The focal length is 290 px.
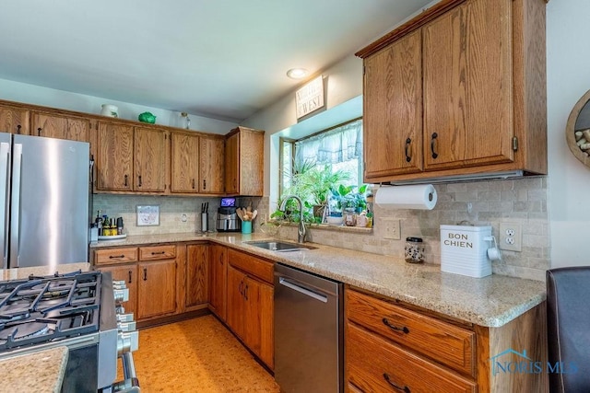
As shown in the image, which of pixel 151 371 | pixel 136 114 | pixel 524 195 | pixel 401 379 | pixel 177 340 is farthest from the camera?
pixel 136 114

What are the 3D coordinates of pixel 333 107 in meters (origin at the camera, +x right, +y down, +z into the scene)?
(0.32, -0.74, 2.42)

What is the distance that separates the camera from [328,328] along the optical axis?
1476 millimetres

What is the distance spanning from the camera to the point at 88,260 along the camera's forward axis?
8.51 ft

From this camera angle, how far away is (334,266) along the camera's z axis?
5.29 feet

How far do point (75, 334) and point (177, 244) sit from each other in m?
2.43

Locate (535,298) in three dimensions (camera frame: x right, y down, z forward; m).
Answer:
(0.88, 0.37, 1.07)

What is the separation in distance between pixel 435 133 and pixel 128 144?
2945mm

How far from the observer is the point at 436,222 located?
169 centimetres

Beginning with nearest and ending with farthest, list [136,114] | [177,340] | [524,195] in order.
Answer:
[524,195] < [177,340] < [136,114]

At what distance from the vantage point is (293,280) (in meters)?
1.74

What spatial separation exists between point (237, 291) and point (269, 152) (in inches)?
64.2

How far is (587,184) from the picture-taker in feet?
3.91

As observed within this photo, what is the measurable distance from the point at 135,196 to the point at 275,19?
255cm

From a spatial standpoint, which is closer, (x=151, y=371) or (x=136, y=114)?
(x=151, y=371)

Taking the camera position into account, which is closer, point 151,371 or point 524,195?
point 524,195

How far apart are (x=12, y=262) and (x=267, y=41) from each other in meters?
2.45

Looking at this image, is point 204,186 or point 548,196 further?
point 204,186

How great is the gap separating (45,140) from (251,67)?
1.71 m

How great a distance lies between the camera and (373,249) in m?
2.06

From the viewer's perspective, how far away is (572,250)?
47.7 inches

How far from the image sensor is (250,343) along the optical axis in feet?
7.39

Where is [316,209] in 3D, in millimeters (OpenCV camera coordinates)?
(200, 119, 2709)
